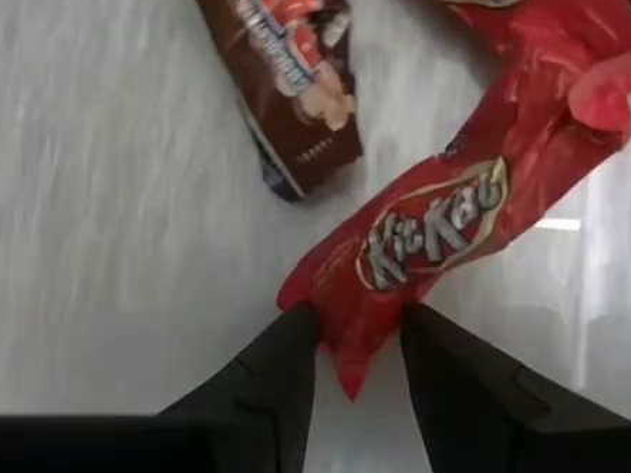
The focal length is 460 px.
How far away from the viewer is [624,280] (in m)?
0.091

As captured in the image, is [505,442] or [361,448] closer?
[505,442]

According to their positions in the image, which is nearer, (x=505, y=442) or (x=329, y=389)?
(x=505, y=442)

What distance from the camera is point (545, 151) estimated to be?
8.4cm

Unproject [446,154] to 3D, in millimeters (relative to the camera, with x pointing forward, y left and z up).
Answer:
(94, -27, 17)

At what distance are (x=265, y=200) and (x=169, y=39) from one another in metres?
0.050

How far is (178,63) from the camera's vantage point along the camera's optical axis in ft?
0.382

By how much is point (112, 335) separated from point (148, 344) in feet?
0.034

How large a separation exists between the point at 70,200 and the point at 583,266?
0.124 metres

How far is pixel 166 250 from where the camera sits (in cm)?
11.4

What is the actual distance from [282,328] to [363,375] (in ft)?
0.079

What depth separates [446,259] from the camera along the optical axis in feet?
0.292

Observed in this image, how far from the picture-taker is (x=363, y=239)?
0.097 metres

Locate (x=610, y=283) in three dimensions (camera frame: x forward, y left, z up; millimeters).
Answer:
(92, -60, -10)

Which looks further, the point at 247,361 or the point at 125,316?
the point at 125,316

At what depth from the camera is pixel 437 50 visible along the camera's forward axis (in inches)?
4.04

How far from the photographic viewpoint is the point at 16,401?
12.2 cm
